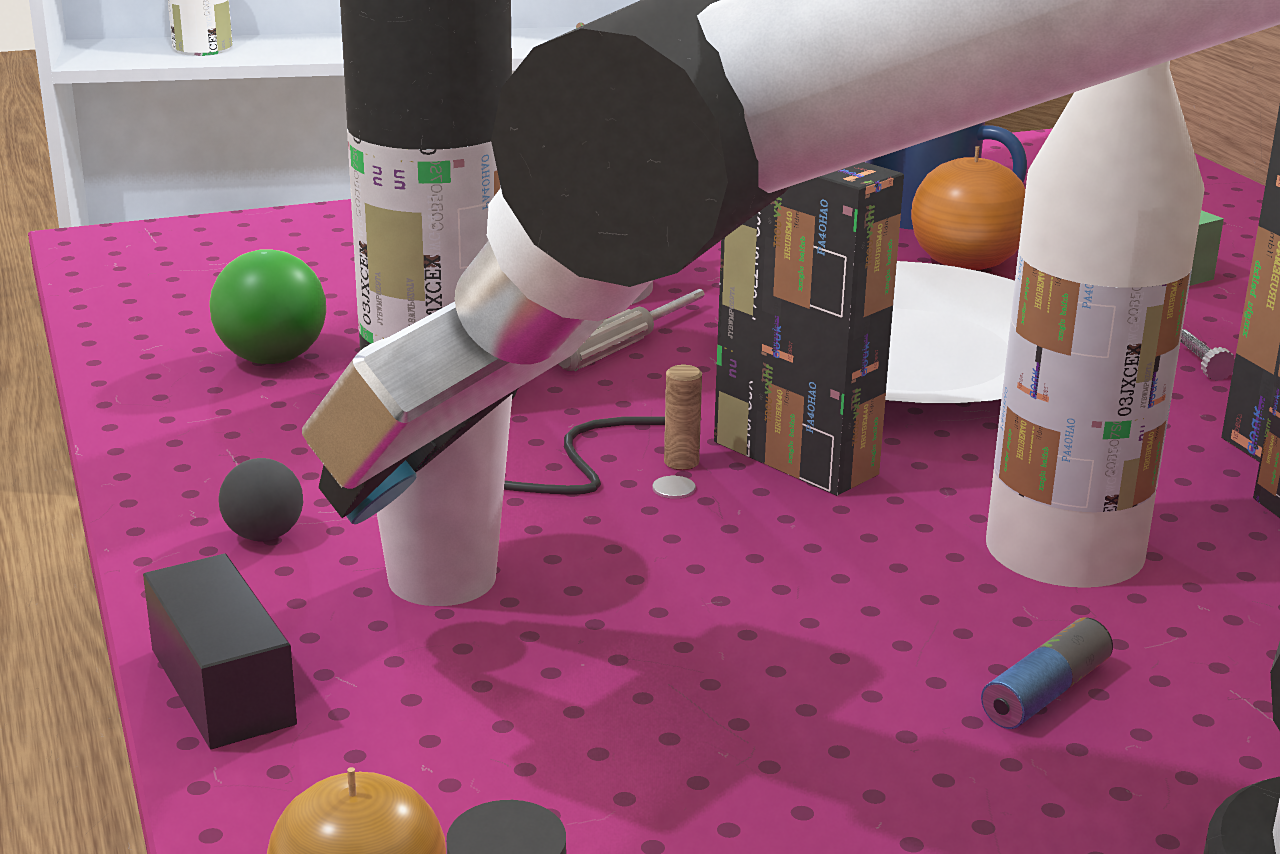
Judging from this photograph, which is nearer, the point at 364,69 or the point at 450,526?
the point at 450,526

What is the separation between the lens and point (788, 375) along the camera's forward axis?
2.993 feet

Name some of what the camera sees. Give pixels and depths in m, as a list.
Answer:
- bolt (1211, 359): 1.044 m
- ball (260, 499): 0.840 m

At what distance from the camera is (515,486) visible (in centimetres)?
91.1

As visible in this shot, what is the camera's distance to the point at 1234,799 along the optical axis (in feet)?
2.093

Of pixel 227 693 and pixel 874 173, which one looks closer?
pixel 227 693

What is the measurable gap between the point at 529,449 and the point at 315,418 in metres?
0.328

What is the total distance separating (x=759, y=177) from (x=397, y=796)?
24.0 centimetres

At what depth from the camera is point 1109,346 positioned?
2.570 feet

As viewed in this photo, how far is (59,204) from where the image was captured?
2.485 metres

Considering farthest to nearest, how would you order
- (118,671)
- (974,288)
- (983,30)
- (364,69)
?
(974,288)
(364,69)
(118,671)
(983,30)

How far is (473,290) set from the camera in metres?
0.622

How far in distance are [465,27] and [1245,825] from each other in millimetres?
527

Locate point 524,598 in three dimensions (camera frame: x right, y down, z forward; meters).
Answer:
(-0.053, 0.079, 0.820)

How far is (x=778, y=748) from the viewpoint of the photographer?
0.720 metres

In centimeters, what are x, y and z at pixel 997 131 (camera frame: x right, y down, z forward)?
(25.1, -20.7, 125.8)

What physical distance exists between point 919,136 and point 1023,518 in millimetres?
350

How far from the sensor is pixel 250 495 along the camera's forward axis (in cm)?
84.0
